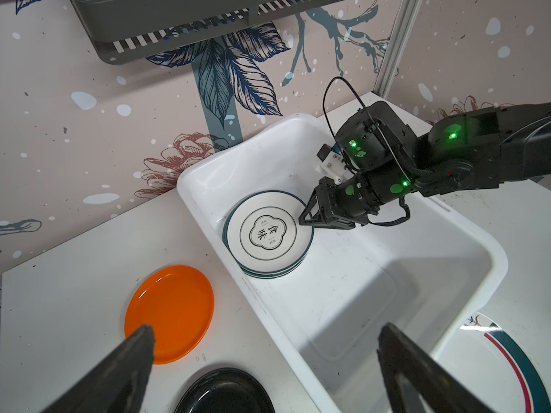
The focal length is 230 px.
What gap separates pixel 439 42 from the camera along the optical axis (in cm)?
66.7

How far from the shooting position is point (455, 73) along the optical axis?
2.201 feet

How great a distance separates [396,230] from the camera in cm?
44.0

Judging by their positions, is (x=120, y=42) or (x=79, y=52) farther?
(x=79, y=52)

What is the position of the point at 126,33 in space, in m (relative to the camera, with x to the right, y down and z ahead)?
(-0.164, -0.178, 0.245)

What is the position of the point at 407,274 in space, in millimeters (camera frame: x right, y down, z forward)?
(247, 118, 451)

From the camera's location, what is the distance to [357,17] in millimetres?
629

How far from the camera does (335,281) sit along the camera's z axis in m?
0.448

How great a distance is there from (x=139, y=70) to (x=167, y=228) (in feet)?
0.979

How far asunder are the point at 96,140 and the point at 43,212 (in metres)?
0.179

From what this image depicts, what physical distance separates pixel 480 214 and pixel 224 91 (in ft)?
2.078

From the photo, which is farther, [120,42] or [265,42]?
[265,42]

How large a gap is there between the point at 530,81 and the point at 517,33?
0.349ft

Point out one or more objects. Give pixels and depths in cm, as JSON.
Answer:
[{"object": "white plastic bin", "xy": [365, 286], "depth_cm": 44.4}, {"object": "orange plate", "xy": [169, 310], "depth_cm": 40.9}, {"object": "black plate", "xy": [222, 391], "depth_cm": 34.5}]

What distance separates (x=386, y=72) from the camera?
2.691ft

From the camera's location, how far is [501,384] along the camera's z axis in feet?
1.187

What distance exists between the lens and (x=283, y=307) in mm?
421

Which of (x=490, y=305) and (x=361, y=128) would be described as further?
(x=490, y=305)
